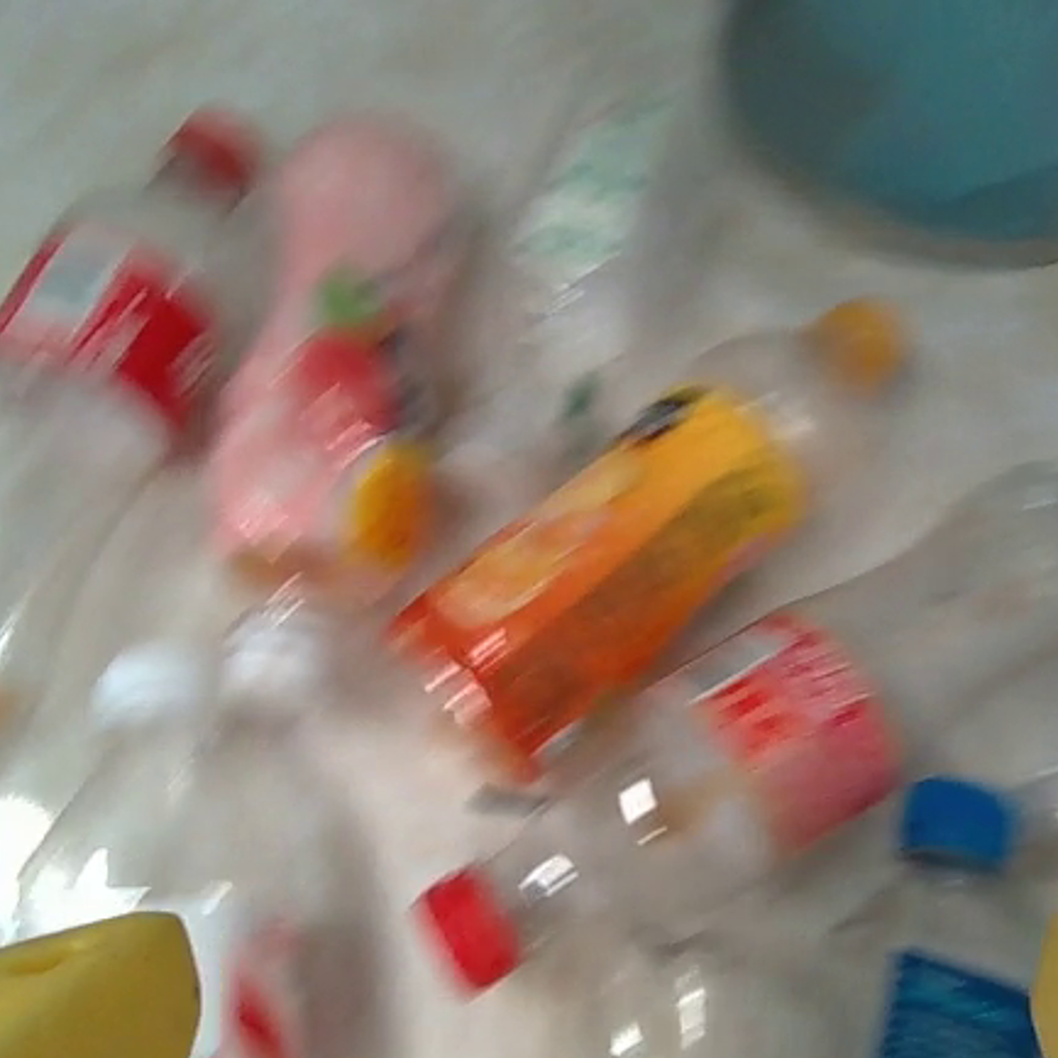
Which sits closer to the frame's right border: the pink bottle at [321, 470] or the orange juice bottle at [570, 599]? -> the orange juice bottle
Counting sideways only, which of the orange juice bottle at [570, 599] or the pink bottle at [321, 470] sits farther from the right side of the frame? -> the pink bottle
Suppose a sheet of paper hides the photo's left half. Would most of the white-labelled plastic bottle at [726, 775] be hidden? -> no
